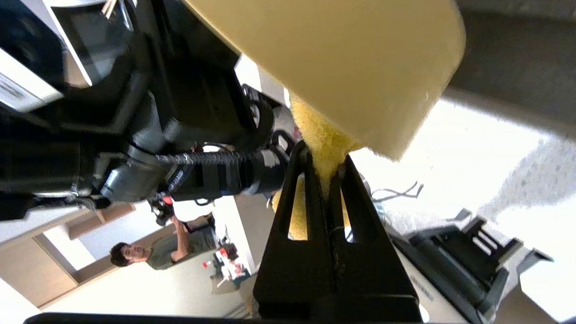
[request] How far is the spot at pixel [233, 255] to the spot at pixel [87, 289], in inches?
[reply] 95.1 inches.
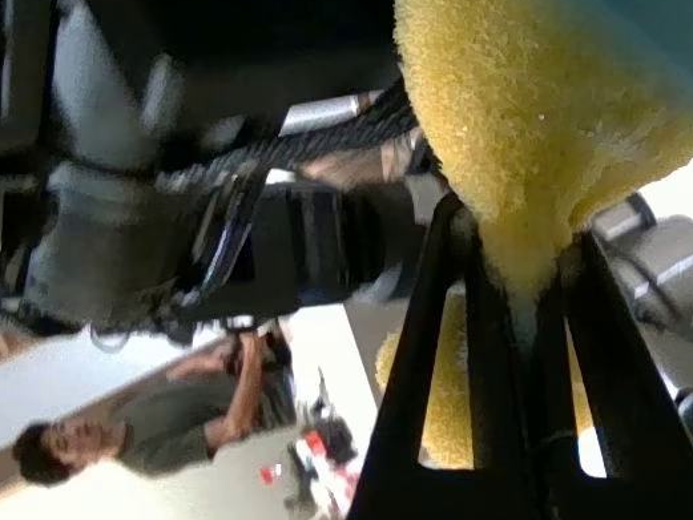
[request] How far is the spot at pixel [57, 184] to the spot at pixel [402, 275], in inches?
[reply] 14.2 inches.
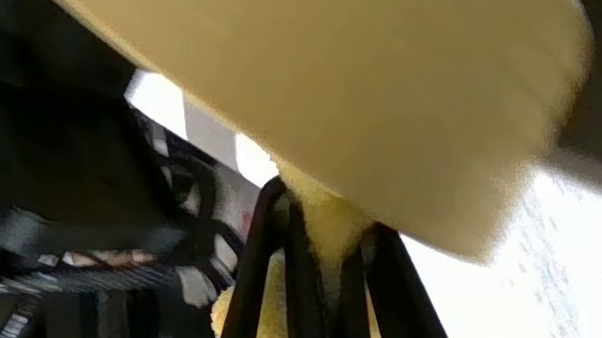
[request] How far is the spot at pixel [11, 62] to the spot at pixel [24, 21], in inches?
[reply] 0.5 inches.
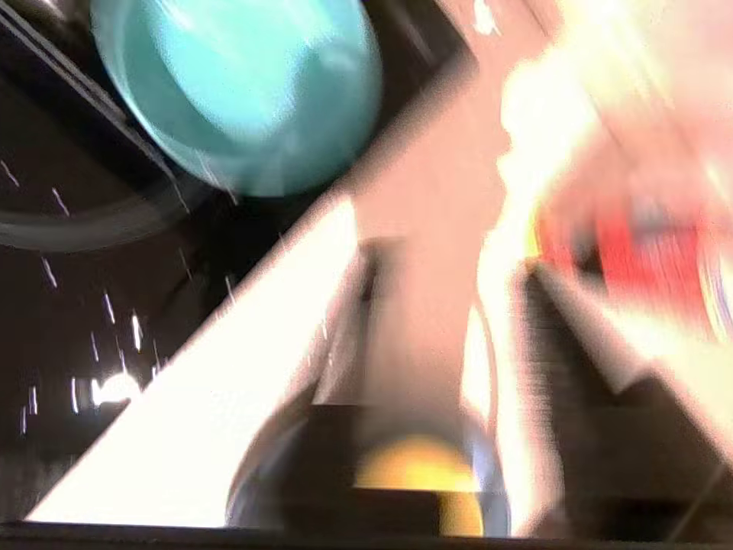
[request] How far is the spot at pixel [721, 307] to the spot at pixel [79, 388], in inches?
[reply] 18.7 inches.
